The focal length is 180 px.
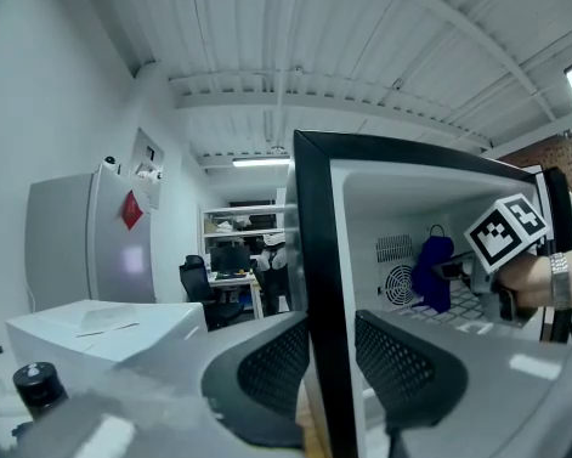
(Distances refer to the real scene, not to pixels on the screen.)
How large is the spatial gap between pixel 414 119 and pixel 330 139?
3.018 meters

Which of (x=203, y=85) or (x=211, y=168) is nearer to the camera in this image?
(x=203, y=85)

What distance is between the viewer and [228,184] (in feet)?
12.451

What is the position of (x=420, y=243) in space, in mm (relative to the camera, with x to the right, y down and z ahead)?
(278, 35, 318)

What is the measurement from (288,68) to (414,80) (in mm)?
1460

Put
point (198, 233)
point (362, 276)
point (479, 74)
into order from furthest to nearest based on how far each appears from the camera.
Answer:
point (198, 233) > point (479, 74) > point (362, 276)

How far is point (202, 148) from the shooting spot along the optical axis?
122.25 inches

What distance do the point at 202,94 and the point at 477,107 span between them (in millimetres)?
3793

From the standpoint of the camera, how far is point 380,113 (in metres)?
1.955

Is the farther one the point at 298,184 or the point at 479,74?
the point at 479,74

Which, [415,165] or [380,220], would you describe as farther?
[380,220]

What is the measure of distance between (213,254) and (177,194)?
1.225m

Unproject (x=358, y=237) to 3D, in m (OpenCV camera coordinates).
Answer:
(0.131, 0.017, 0.315)

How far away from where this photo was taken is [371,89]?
66.32 inches

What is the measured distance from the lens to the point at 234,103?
1.885m

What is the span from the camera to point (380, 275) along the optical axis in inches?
12.05

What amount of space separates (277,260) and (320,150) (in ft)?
5.051

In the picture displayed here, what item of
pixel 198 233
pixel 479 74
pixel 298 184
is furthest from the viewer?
pixel 198 233

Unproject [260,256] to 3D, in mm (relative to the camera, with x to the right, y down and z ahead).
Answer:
(-242, 261, 1751)

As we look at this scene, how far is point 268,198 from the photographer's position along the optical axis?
4252 millimetres

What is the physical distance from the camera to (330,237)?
103 mm

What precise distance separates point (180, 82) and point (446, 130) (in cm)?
379.4

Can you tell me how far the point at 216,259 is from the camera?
3058 millimetres
